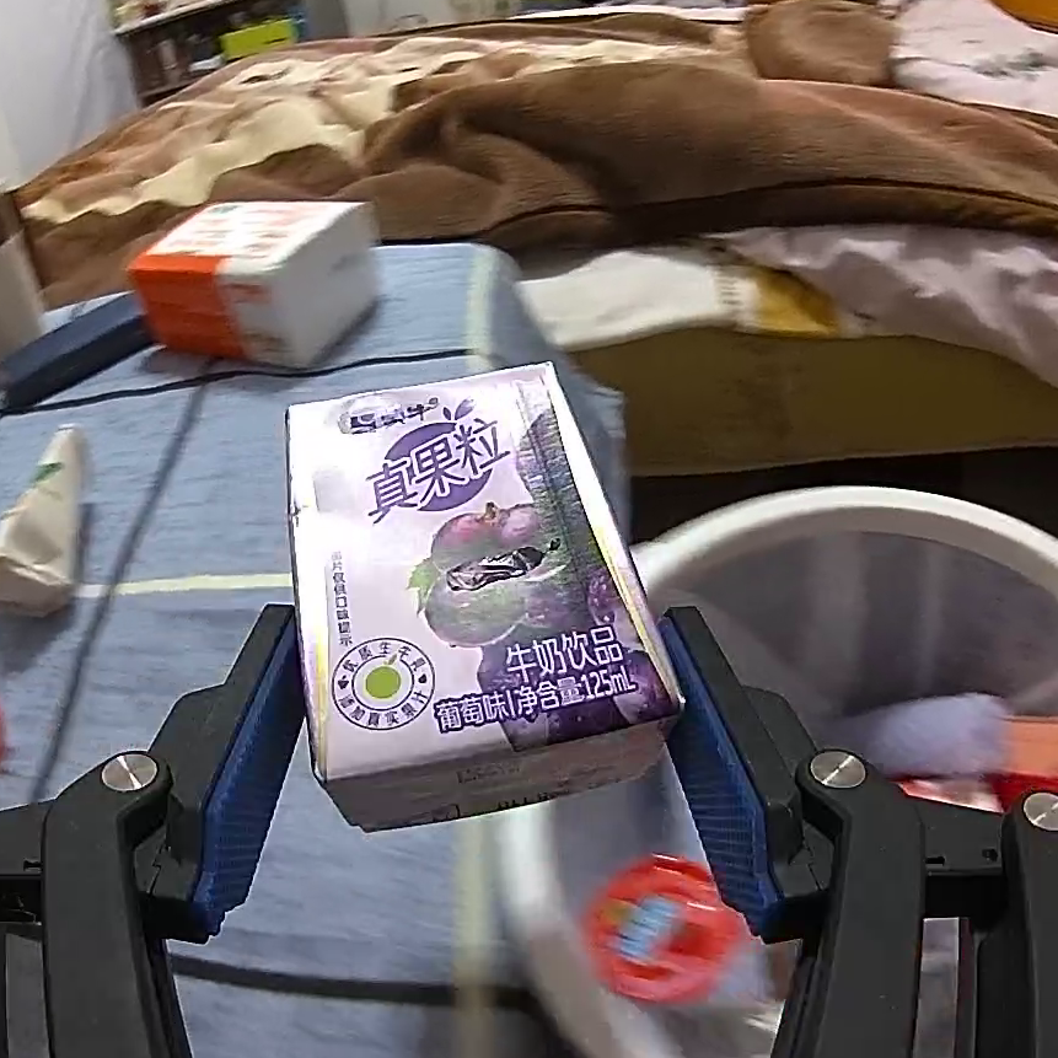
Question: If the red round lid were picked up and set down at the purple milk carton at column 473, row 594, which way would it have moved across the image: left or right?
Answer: left

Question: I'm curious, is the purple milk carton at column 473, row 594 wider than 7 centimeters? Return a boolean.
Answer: false

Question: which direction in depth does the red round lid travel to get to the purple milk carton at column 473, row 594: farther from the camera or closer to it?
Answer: closer

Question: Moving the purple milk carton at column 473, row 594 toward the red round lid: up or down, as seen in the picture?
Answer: down

